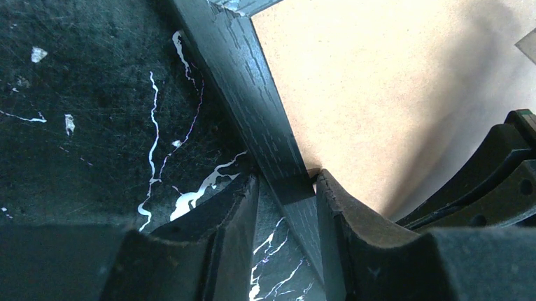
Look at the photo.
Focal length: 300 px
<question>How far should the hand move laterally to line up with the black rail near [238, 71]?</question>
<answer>left by 0.016 meters</answer>
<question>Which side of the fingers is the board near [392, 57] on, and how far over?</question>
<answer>right by 0.047 meters</answer>
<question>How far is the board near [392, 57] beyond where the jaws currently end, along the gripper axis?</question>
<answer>approx. 0.030 meters</answer>
